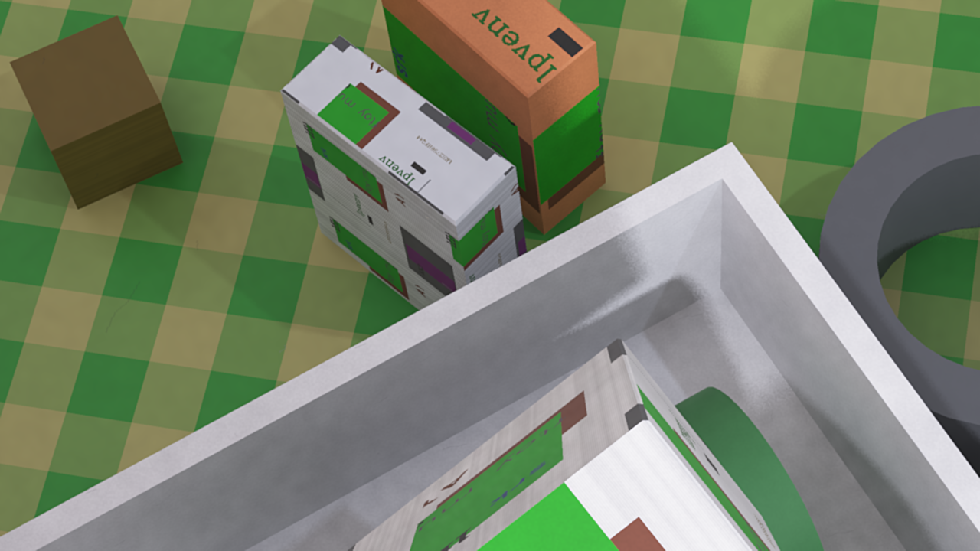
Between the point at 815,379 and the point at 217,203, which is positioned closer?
the point at 815,379

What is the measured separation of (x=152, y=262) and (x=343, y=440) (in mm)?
119

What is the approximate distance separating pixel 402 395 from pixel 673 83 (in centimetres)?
16.9

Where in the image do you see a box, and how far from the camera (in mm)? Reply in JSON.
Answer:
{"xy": [511, 89], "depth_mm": 737}

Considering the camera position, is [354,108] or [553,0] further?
[553,0]

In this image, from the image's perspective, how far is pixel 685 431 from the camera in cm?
58.5

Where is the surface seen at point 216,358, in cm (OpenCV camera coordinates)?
(-9.0, 2.7, 79.5)

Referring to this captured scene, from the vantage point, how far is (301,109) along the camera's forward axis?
0.733 meters

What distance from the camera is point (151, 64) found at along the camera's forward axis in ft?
2.792

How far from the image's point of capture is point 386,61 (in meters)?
0.844

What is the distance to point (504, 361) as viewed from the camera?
2.456 ft

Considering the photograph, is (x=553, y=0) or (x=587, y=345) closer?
(x=587, y=345)

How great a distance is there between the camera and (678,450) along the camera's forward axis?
49.2cm

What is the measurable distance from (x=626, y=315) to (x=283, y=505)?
12.4 cm

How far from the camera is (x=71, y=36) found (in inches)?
31.96

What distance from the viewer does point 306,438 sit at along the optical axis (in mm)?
720

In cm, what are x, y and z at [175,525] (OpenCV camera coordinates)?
(-9.4, 7.4, 72.0)

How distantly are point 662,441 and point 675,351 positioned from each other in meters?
0.312
